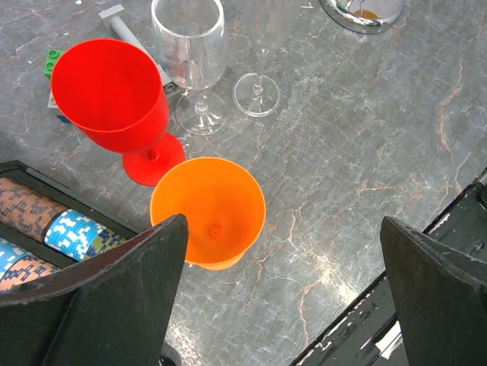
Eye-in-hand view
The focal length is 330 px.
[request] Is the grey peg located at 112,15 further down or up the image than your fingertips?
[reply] In the image, the grey peg located at 112,15 appears further up.
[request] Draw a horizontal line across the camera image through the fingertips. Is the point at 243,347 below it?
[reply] Yes.
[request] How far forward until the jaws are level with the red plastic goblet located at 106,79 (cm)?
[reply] Estimated 18.2 cm.
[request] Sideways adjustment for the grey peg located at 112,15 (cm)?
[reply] Close to 22.7 cm left.
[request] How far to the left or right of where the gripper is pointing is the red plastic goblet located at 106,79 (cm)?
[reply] Probably 16.4 cm left.
